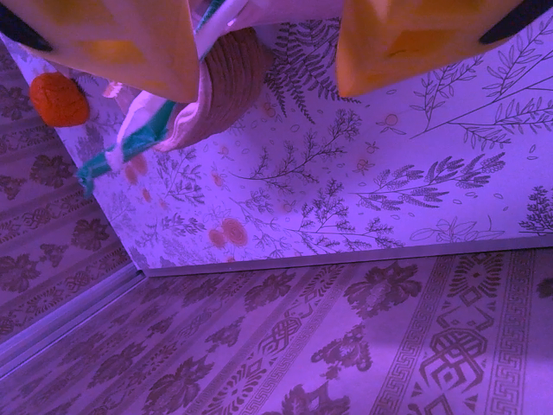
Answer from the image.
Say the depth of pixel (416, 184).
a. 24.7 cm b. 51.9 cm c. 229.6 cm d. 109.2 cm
a
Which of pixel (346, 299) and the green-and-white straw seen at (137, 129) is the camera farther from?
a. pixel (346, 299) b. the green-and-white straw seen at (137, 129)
a
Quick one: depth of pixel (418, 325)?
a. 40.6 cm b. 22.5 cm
b
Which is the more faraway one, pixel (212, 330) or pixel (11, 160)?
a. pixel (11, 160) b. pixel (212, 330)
a
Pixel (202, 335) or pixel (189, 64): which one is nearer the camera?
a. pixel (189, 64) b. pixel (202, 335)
a
